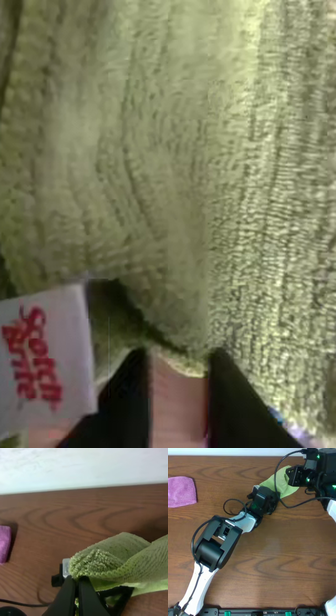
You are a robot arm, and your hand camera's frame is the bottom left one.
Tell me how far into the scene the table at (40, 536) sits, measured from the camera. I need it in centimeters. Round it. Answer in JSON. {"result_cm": 45}
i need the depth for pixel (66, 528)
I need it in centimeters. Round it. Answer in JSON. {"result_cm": 42}
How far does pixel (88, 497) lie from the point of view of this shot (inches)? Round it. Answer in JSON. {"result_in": 17}
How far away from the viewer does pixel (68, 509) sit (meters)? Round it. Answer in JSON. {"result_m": 0.44}
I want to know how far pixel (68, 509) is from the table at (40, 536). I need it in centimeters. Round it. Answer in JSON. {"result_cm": 12}
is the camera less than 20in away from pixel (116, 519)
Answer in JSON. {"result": true}
